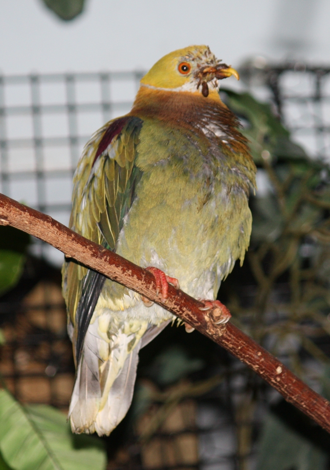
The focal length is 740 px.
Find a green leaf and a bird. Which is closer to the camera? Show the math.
Green leaf: at (262, 127), depth: about 54.5 cm
Bird: at (155, 223), depth: about 39.0 cm
Comparison: 39.0 < 54.5
Closer: bird
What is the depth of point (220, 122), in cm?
41.6
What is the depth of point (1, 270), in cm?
45.8
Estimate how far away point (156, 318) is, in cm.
41.7
